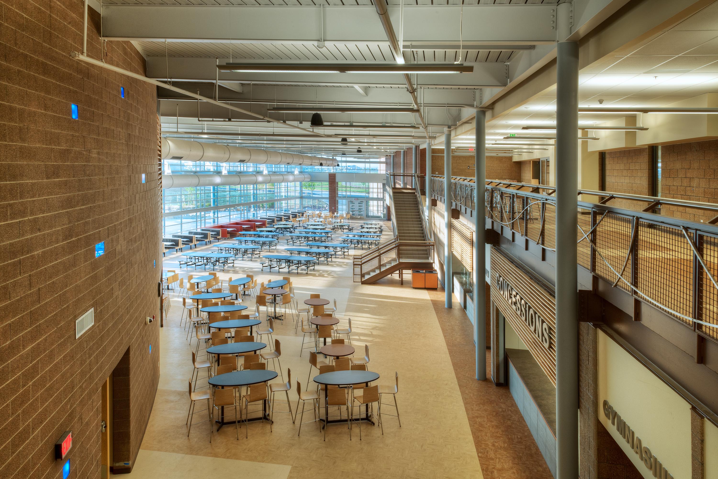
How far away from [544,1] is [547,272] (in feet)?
10.4

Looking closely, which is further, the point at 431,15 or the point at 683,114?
the point at 683,114

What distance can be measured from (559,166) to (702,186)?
532 centimetres

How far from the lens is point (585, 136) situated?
12.6 meters

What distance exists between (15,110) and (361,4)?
10.9 ft

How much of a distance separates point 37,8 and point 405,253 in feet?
55.5

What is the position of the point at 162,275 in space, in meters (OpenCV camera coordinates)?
(-5.58, 1.03, 14.28)

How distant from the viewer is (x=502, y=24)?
5.22 meters

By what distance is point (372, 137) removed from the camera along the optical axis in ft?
53.4

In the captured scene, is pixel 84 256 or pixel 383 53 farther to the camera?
pixel 383 53

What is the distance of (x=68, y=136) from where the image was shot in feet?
14.1

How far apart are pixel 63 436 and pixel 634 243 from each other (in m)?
4.88

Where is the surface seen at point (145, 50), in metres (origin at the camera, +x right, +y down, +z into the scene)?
(-3.32, -2.94, 7.83)

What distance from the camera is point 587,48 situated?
488cm

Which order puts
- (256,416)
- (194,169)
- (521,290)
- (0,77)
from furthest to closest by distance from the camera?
(194,169) → (256,416) → (521,290) → (0,77)

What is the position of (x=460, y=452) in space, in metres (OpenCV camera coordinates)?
(1.43, 3.00, 7.08)

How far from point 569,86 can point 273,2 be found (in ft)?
10.2

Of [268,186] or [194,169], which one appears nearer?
[194,169]

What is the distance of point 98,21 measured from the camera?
530cm

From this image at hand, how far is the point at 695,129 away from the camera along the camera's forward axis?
8133 mm

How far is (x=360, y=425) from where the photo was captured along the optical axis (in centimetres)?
787

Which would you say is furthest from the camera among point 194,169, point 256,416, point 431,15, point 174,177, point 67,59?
point 194,169

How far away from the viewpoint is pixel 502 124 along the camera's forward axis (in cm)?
1234
